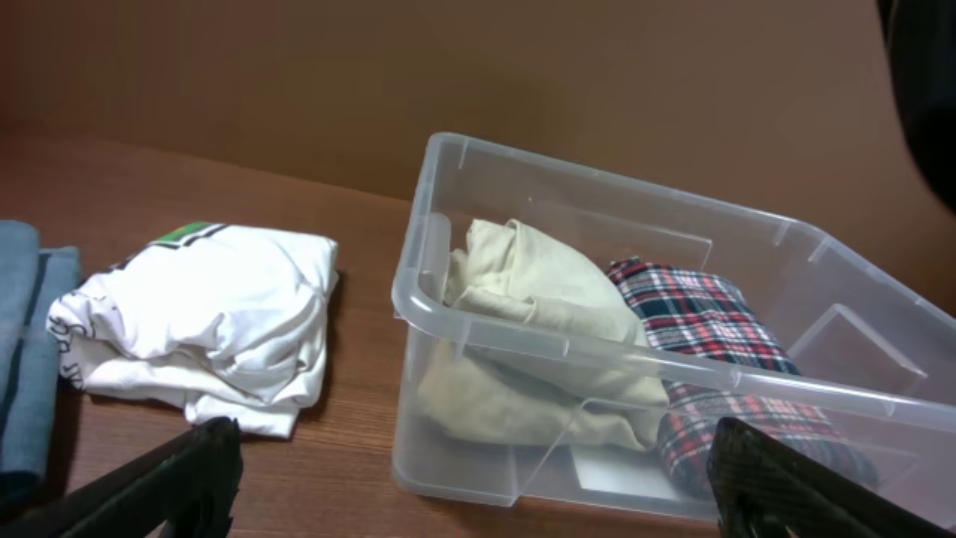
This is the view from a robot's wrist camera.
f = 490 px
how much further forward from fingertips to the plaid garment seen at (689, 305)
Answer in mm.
278 mm
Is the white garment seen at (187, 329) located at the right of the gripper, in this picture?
No
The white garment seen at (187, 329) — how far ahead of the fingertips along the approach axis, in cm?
16 cm
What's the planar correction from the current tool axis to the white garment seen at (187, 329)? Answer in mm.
167 mm to the left, 80 mm down
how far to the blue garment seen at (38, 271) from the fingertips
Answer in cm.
35 cm
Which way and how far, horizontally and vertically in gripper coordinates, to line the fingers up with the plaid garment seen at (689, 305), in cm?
17 cm to the right, 13 cm down
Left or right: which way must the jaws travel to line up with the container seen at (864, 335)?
Right
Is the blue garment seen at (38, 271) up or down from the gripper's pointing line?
Down
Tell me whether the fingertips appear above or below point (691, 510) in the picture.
Above
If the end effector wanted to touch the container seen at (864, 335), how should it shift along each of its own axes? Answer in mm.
313 mm to the right, 147 mm down, 258 mm forward
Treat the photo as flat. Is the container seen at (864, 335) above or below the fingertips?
Above
